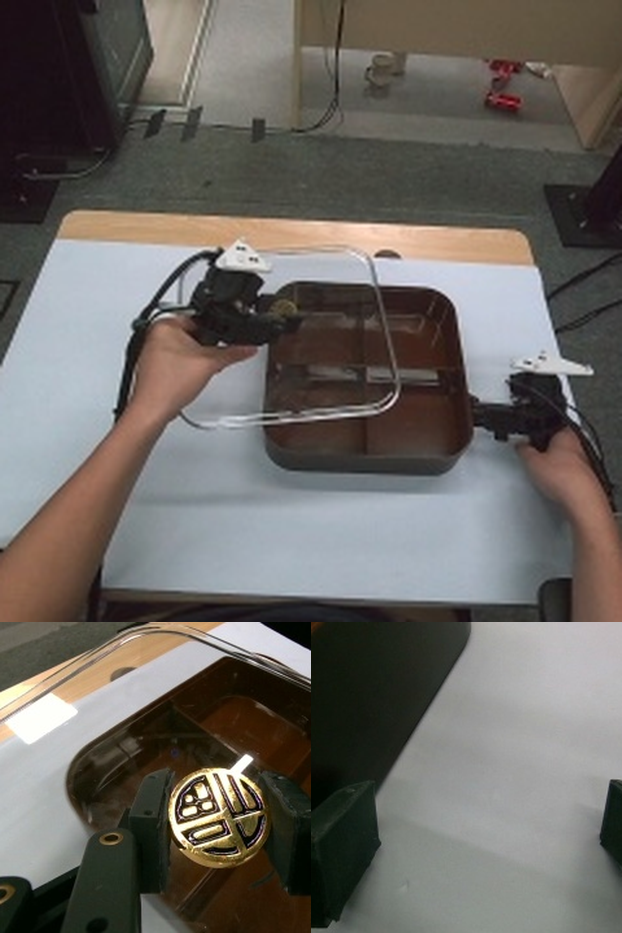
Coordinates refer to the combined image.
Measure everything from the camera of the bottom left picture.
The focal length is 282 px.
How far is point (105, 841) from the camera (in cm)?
6.9
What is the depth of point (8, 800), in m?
0.248
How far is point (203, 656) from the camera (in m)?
0.398
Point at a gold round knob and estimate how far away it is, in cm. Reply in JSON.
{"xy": [218, 818], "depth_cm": 9.0}
